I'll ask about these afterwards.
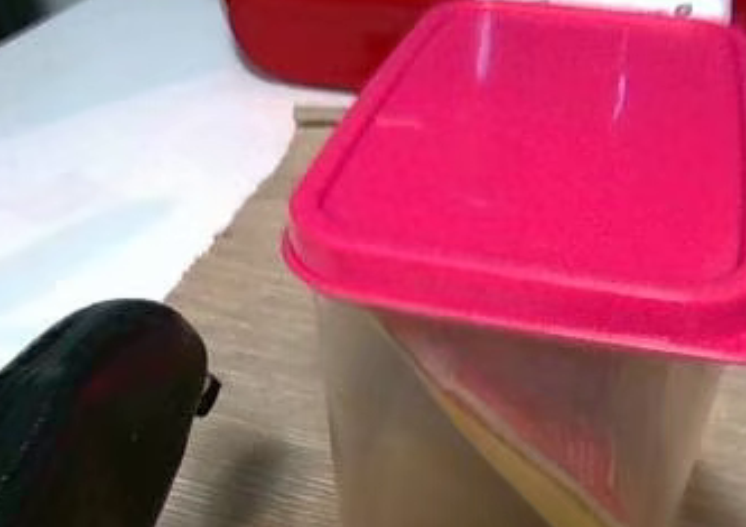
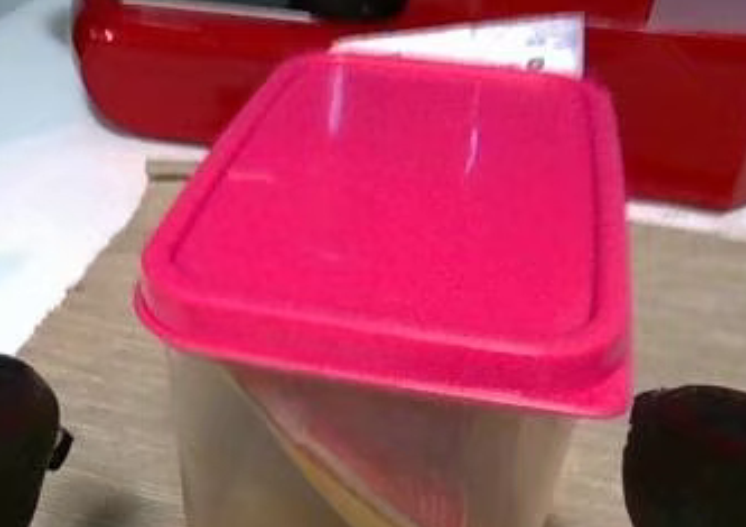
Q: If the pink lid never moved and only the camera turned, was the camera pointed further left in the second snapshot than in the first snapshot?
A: no
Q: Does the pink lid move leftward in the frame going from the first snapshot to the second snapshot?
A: yes
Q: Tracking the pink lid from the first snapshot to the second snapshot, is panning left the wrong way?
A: no
